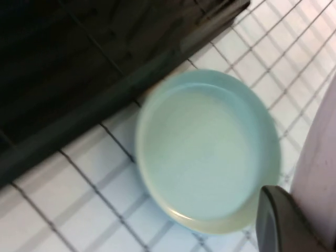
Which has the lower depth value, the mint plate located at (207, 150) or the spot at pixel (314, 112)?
The mint plate located at (207, 150)
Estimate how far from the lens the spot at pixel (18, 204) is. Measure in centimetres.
27.3 cm
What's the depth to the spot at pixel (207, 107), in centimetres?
38.7 cm
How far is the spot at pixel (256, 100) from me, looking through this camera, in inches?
15.6 in
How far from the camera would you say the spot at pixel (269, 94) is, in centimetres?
45.1 cm
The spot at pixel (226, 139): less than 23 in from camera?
Yes
